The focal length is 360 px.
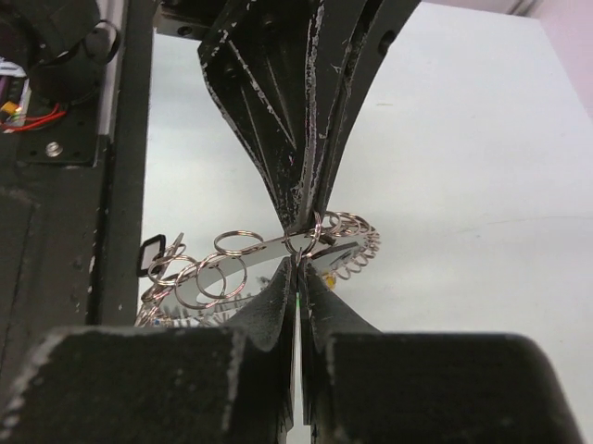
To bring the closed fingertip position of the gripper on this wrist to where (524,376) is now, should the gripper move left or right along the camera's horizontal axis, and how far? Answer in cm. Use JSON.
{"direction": "right", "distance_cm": 2.1}

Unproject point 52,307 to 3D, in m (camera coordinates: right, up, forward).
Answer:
(-0.220, -0.074, 0.317)

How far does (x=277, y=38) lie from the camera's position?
0.477 feet

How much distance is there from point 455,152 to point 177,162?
37.6 cm

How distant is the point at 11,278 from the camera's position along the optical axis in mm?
319

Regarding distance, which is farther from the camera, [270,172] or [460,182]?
[460,182]

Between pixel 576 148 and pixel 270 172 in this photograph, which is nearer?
pixel 270 172

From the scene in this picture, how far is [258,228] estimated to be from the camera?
15.67 inches

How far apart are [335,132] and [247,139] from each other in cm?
4.1

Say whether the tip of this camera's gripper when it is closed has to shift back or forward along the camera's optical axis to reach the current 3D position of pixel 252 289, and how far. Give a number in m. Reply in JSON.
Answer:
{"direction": "forward", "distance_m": 0.219}

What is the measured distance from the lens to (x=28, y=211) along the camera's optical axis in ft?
1.133

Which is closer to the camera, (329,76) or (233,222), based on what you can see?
(329,76)

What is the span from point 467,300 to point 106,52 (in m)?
0.511

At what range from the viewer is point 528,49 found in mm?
655

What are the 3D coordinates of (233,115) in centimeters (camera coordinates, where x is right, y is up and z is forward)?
(-3.0, 4.9, 16.3)

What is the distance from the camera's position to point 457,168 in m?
0.502

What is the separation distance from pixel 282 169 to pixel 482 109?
1.707 feet

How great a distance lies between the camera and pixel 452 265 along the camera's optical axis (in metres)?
0.437

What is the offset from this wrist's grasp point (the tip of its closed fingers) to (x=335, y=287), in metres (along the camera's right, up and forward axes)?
(0.039, -0.051, 0.241)

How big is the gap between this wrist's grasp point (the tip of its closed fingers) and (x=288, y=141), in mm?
52

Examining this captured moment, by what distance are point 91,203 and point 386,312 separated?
12.91 inches

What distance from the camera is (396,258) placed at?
1.387 ft

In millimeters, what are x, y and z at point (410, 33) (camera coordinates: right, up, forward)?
(184, 318, 600)

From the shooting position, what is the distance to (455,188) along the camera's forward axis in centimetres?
48.7

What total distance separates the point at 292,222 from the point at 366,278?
259 mm

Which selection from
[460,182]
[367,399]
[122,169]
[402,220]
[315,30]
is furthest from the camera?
[460,182]

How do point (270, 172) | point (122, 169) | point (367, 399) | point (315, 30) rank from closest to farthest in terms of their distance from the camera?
point (367, 399) → point (315, 30) → point (270, 172) → point (122, 169)
